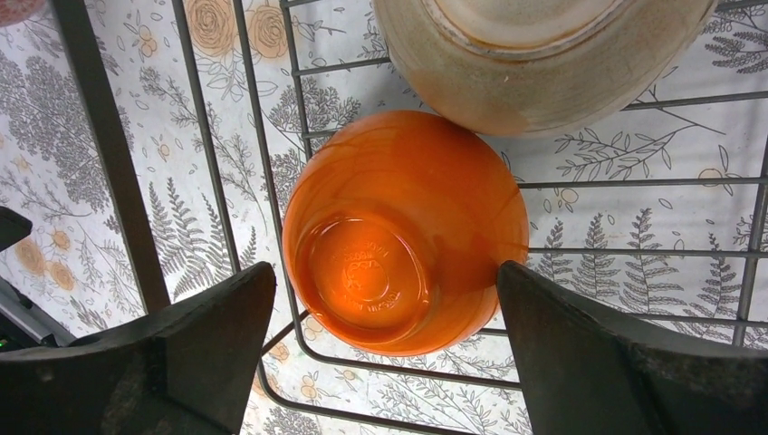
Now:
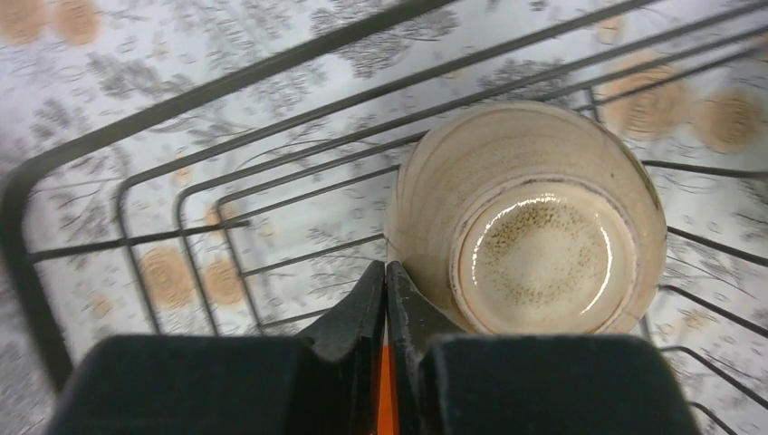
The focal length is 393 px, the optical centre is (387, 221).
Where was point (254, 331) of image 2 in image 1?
[294, 94]
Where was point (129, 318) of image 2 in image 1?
[174, 62]
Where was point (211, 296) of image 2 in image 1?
[255, 46]
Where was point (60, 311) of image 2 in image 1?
[112, 44]
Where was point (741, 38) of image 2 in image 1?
out of view
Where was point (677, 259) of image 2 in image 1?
out of view
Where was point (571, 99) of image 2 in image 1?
out of view
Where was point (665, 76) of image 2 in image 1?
out of view
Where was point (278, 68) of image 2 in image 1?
out of view
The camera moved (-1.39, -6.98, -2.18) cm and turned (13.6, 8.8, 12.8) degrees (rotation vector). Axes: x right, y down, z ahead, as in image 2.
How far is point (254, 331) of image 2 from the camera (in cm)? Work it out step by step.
Match in image 1: (294, 94)
Lens distortion: small
Corrected for the turn = (294, 94) rotated by (-13.6, -8.8, -12.8) degrees = (217, 217)
Parallax in y = 217 − 331 = -114 px
Pixels from centre = 217 − 221 = -4 px
Depth = (focal length × move down − pixels from centre × move ahead) ÷ parallax = (393 × (-6.98) − (-4) × (-2.18)) ÷ (-114) = (-2743.14 − 8.72) ÷ (-114) = -2751.86 ÷ (-114) = 24.1 cm
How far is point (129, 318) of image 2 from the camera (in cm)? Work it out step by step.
Match in image 1: (174, 62)
Lens distortion: small
Corrected for the turn = (174, 62) rotated by (-13.6, -8.8, -12.8) degrees = (81, 211)
Parallax in y = 211 − 318 = -107 px
Pixels from centre = 211 − 221 = -10 px
Depth = (focal length × move down − pixels from centre × move ahead) ÷ parallax = (393 × (-6.98) − (-10) × (-2.18)) ÷ (-107) = (-2743.14 − 21.8) ÷ (-107) = -2764.94 ÷ (-107) = 25.8 cm
